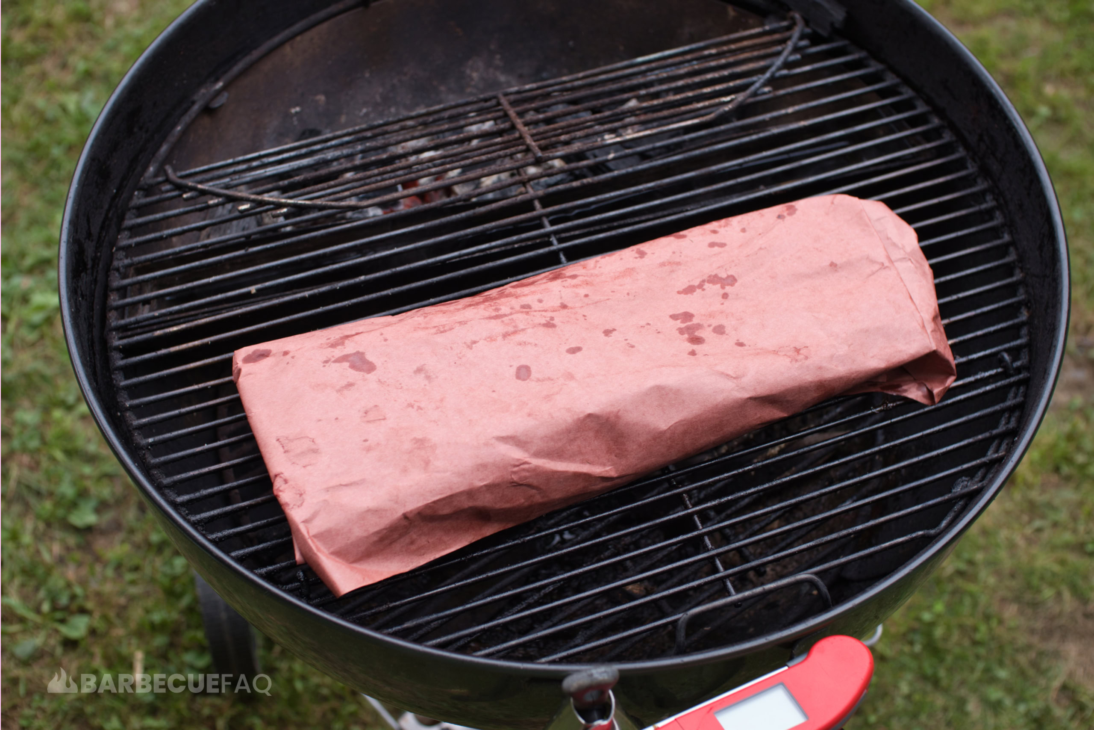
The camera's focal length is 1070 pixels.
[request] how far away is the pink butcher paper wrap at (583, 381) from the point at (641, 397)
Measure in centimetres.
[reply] The point at (641, 397) and the pink butcher paper wrap at (583, 381) sit about 3.4cm from each other.
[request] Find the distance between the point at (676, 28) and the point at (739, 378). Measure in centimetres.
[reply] Between the point at (676, 28) and the point at (739, 378), the distance is 35.8cm.
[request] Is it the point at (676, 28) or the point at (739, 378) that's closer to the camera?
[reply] In this photo, of the point at (676, 28) and the point at (739, 378), the one closer to the camera is the point at (739, 378).
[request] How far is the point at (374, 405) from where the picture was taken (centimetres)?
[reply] In this image, the depth of the point at (374, 405) is roughly 60.2cm.
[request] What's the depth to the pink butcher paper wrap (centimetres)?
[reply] The pink butcher paper wrap has a depth from the camera of 61.0cm.
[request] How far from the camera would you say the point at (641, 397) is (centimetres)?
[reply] Looking through the camera, the point at (641, 397) is about 60.5cm away.
